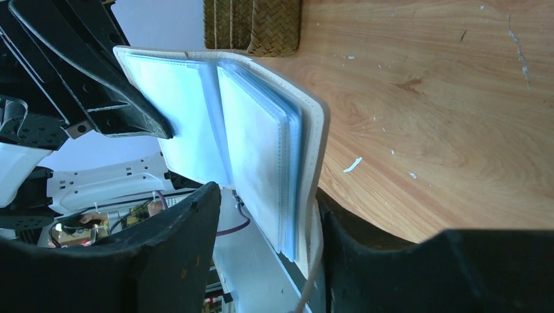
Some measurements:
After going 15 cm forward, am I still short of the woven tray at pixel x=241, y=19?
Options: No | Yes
Yes
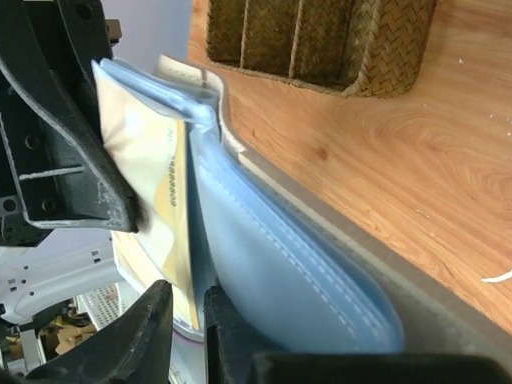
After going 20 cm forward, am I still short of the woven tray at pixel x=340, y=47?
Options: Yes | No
Yes
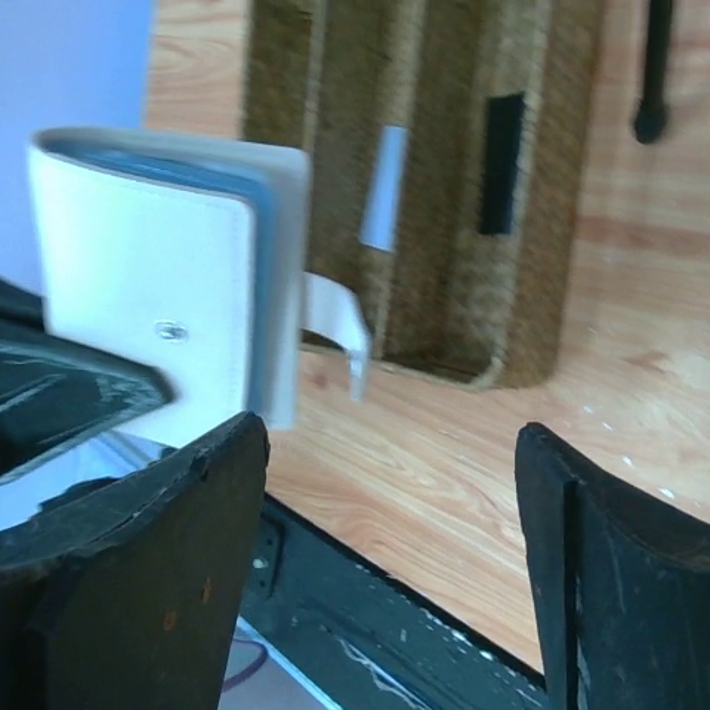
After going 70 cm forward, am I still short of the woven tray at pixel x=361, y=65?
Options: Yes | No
No
